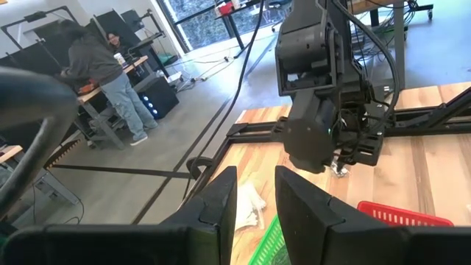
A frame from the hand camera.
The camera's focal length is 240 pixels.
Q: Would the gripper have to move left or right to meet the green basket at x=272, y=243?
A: It's right for the green basket at x=272, y=243.
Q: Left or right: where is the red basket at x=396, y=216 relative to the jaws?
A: My answer: right.
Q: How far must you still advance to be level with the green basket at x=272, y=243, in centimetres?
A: Roughly 22 cm.
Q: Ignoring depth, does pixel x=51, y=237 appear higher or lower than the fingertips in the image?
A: Pixel x=51, y=237 is lower in the image.
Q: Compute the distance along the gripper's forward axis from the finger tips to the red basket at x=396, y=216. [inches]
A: About 8 in, forward only.
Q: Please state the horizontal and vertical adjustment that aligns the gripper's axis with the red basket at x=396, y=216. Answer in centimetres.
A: It's 23 cm right and 18 cm down.
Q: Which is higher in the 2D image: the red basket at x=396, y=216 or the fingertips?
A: The fingertips are higher in the 2D image.
